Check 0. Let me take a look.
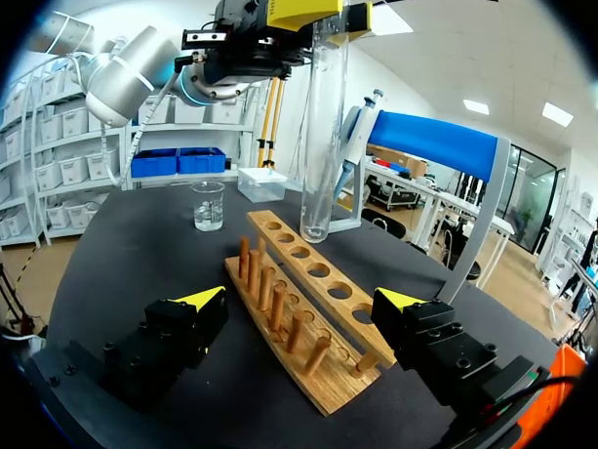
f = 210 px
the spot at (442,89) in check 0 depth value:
2.69 m
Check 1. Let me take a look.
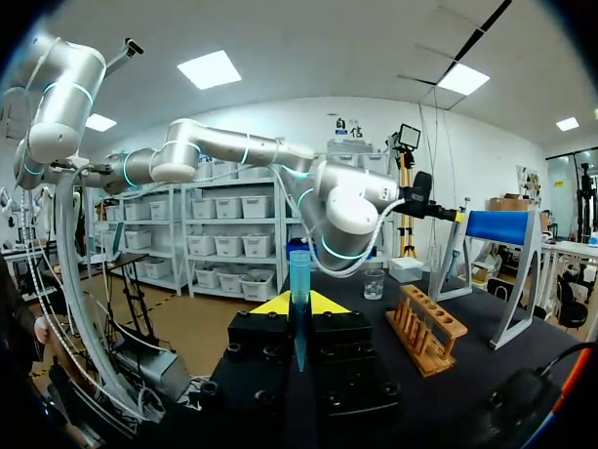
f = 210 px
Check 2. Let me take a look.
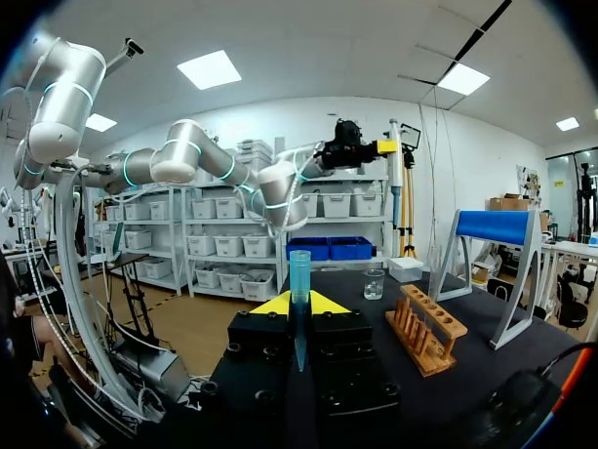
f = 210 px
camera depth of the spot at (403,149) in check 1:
1.72 m
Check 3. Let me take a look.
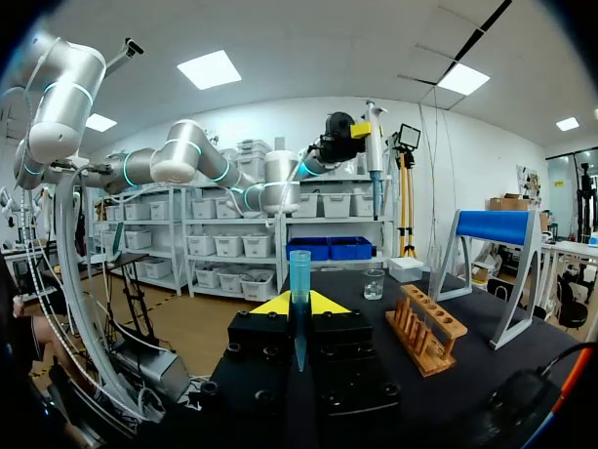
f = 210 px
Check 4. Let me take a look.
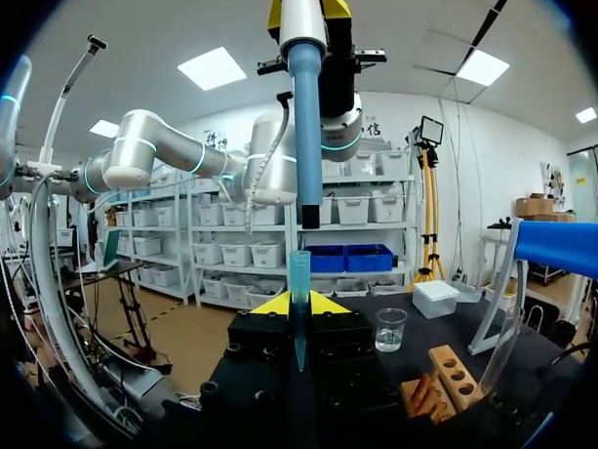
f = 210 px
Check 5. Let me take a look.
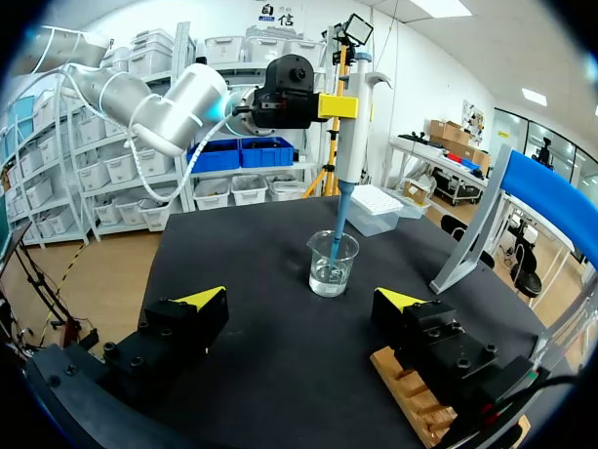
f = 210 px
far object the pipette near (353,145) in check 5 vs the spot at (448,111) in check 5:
the spot at (448,111) in check 5
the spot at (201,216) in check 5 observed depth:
0.47 m
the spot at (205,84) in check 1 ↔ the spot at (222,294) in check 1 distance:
2.53 m
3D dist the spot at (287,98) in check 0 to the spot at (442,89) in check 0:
3.27 m
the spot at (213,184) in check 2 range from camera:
2.15 m
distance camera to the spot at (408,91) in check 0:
3.30 m
